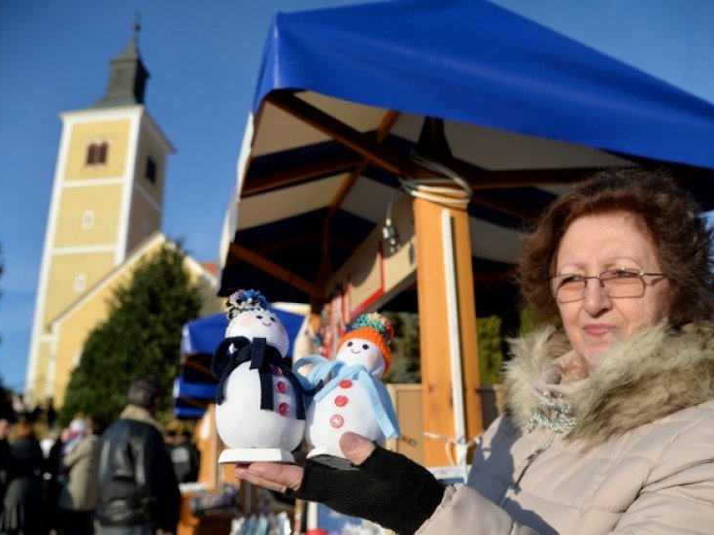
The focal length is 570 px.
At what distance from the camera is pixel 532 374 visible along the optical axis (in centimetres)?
159

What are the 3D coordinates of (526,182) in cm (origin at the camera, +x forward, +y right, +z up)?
(300, 89, 45)

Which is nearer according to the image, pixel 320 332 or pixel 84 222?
pixel 320 332

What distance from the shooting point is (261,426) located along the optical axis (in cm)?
109

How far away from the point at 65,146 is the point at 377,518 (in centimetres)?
4140

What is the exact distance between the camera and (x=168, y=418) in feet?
76.6

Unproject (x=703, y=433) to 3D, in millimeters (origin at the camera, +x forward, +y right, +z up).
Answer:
(1033, 633, -303)

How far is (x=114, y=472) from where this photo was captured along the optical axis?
3677 millimetres

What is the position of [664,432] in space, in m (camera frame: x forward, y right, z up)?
(1.09, 0.60, -0.32)

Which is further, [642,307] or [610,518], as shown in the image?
[642,307]

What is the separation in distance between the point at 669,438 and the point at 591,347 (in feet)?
1.26

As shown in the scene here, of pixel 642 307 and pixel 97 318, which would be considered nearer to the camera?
pixel 642 307

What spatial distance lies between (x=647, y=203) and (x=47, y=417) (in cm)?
2324

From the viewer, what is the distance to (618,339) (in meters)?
1.34

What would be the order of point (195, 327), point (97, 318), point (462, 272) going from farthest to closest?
point (97, 318)
point (195, 327)
point (462, 272)

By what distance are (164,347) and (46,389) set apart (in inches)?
351

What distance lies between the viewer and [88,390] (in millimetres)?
24687

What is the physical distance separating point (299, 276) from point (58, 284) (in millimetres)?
32581

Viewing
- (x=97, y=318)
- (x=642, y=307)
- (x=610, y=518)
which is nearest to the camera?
(x=610, y=518)

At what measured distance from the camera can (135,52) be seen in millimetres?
44868

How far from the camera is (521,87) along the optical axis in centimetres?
215

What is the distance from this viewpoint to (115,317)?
85.7 feet

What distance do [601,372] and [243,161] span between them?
210 cm
